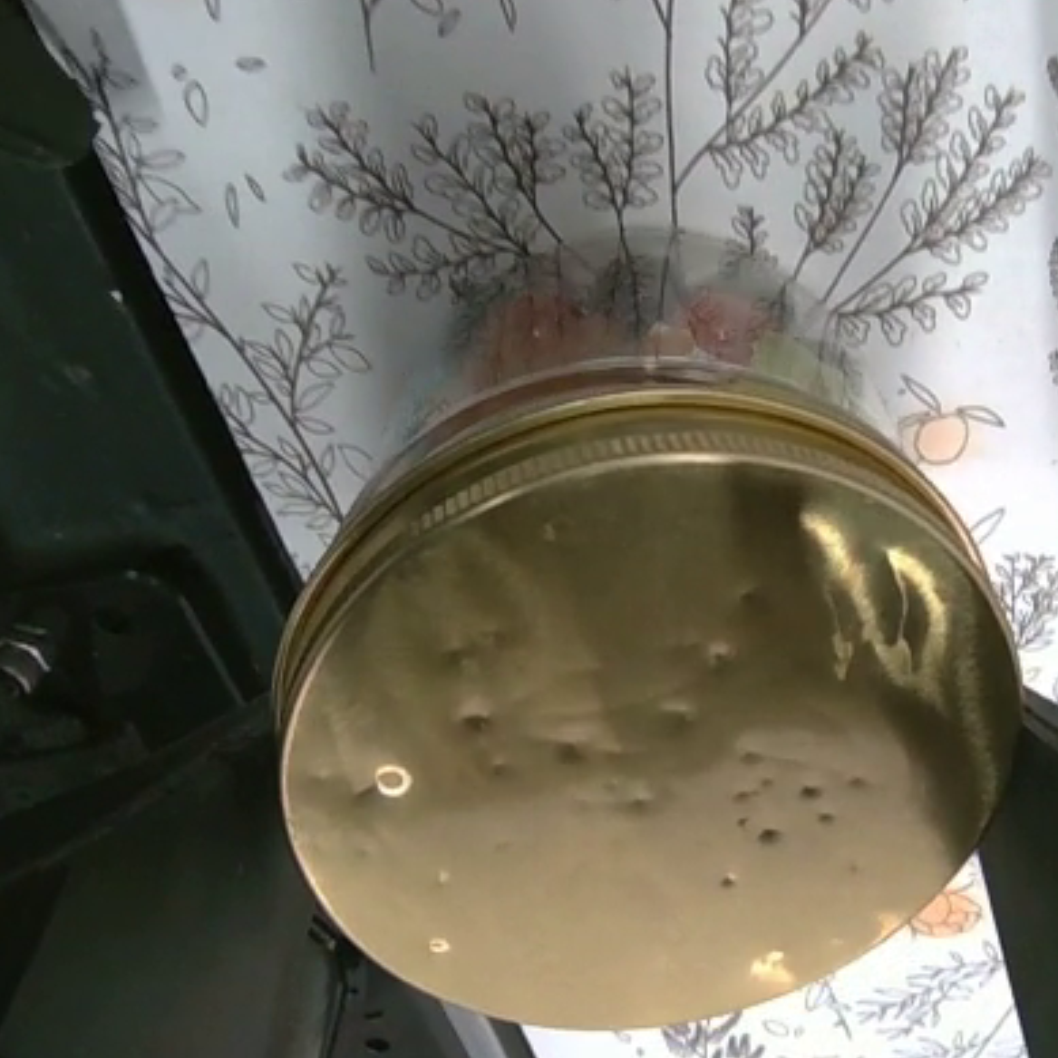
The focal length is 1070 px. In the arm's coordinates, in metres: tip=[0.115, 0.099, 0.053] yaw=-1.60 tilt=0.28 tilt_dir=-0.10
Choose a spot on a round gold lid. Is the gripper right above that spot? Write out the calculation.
Round gold lid: pixel (648, 697)
Going straight down, the gripper lands at: (654, 696)
Error right in the image ≈ -0.001 m
Error up in the image ≈ 0.025 m
Image right, in the arm's axes = (cos(yaw), sin(yaw)) = (cos(-1.60), sin(-1.60)) = (-0.029, -1.000)
Image up, in the arm's axes = (-sin(yaw), cos(yaw)) = (1.000, -0.029)
Move = error right × image right + error up × image up = -0.001 × (-0.029, -1.000) + 0.025 × (1.000, -0.029) = (0.025, 0.000) m
New position = tip + move = (0.115, 0.099) + (0.025, 0.000) = (0.140, 0.099) m
Distance to move = √(0.025² + 0.000²) = 0.025 m
Lined up (within 0.02 m)? 0.025 ≥ 0.02, so no
